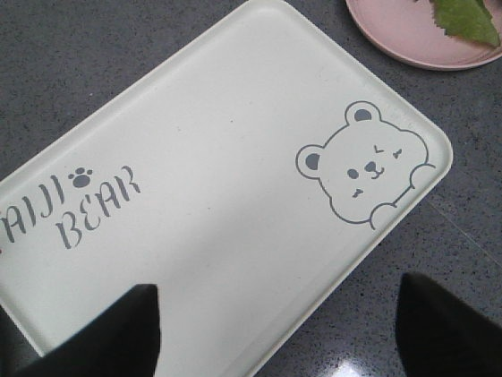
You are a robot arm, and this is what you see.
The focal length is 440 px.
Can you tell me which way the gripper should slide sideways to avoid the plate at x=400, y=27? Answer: left
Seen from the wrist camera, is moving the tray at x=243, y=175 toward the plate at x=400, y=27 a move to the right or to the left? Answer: right
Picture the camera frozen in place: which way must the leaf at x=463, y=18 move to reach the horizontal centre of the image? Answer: left
